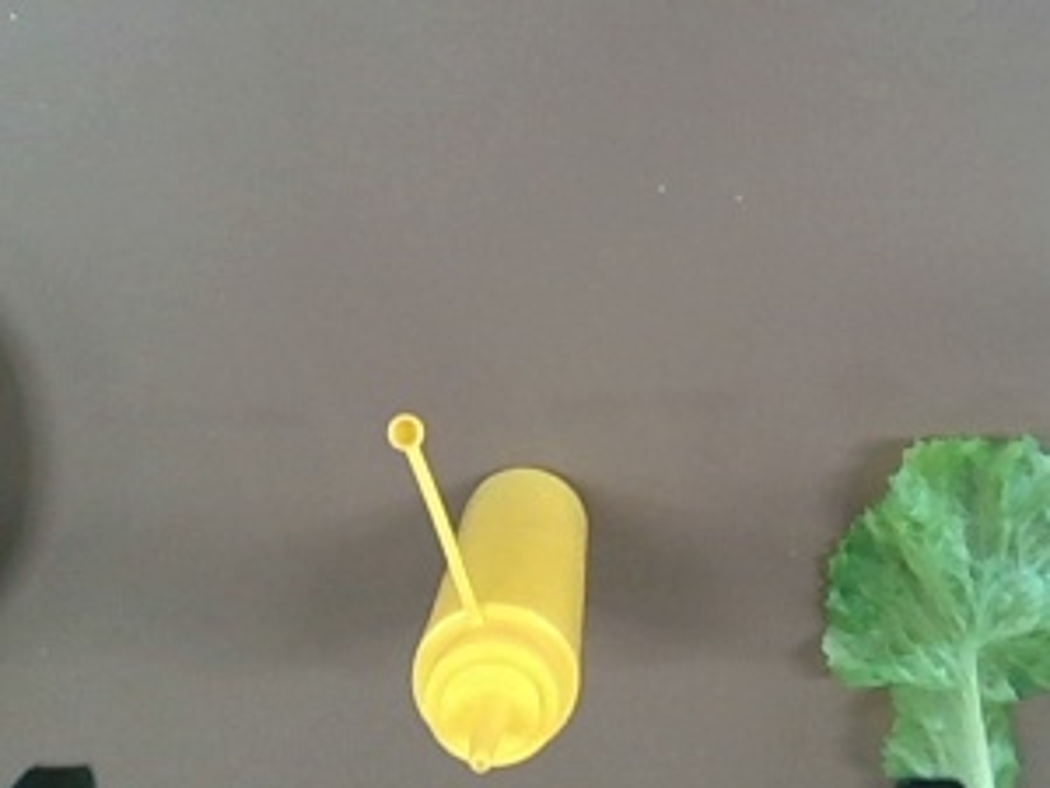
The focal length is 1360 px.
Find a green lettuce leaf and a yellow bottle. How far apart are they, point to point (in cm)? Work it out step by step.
Green lettuce leaf: pixel (988, 572), depth ≈ 50.2 cm
Yellow bottle: pixel (498, 656), depth ≈ 37.2 cm
Offset across the image ≈ 17.2 cm
Depth offset = 50.2 - 37.2 = 13.0 cm
Distance = sqrt(offset across the image^2 + depth offset^2) = sqrt(17.2^2 + 13.0^2) = 21.6 cm
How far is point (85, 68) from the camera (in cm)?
49.4
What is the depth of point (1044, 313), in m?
0.504
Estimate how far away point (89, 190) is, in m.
0.501
